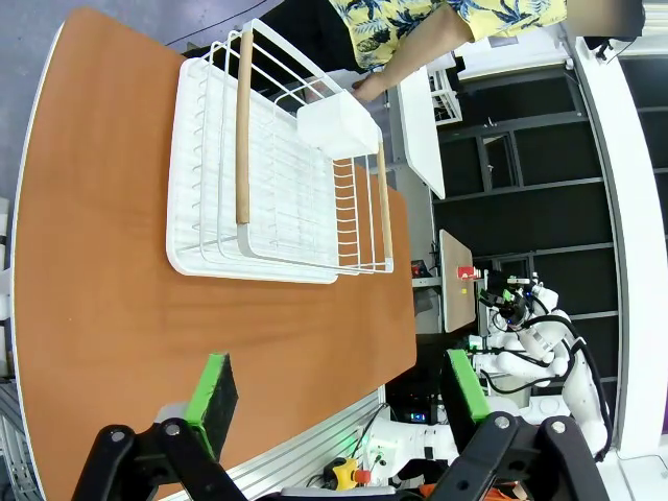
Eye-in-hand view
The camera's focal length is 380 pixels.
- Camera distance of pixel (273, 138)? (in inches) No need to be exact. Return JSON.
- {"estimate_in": 25}
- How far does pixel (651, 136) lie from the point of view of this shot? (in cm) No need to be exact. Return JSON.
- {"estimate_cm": 365}
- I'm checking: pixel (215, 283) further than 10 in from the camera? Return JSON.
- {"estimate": true}
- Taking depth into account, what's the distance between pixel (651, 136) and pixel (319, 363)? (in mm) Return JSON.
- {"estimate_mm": 5586}
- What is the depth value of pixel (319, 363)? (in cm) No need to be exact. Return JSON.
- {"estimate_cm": 71}
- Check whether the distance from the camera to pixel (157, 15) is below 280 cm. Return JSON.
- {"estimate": true}
